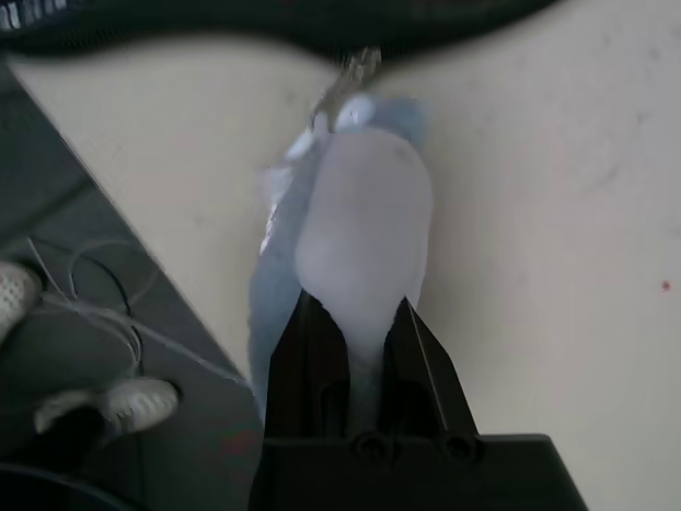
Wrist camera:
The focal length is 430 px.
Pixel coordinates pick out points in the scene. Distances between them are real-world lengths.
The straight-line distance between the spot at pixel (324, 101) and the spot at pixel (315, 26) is 32mm.
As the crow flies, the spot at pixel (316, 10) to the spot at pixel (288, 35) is 16mm.
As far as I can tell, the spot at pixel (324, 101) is 201mm from the camera.
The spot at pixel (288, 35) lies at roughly 189mm from the camera.
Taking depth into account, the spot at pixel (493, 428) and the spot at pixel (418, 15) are 269mm apart.
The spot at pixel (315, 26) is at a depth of 188mm.
